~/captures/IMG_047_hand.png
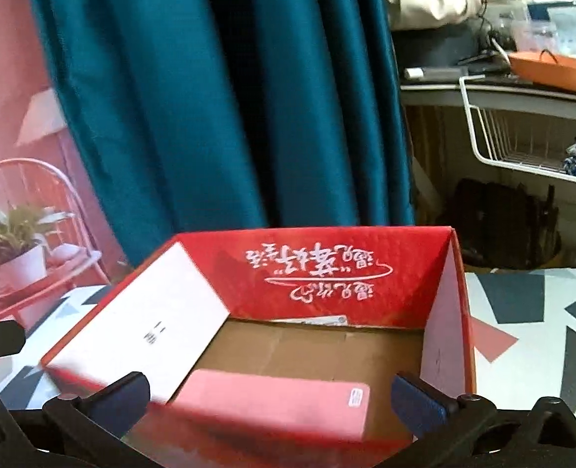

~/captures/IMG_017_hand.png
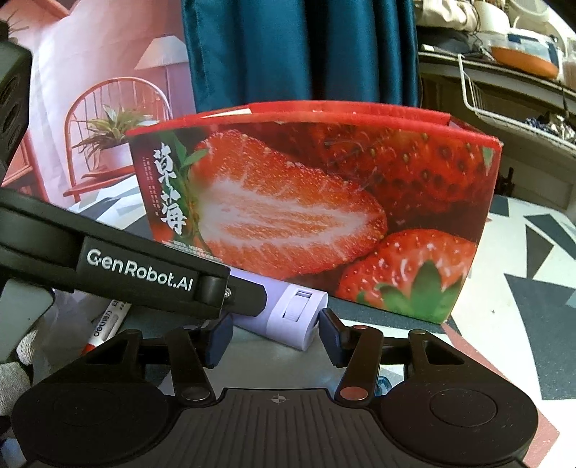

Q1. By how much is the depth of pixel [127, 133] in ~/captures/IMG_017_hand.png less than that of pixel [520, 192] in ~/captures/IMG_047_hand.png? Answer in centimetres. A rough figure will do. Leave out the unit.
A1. 55

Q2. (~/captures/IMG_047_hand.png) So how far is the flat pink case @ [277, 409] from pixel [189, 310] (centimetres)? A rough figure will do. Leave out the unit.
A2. 15

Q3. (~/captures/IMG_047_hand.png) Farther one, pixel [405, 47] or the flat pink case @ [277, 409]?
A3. pixel [405, 47]

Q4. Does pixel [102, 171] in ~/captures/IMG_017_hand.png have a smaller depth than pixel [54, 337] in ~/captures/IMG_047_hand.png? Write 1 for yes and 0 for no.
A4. 0

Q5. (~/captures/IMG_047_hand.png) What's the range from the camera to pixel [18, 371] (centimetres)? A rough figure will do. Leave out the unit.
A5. 43

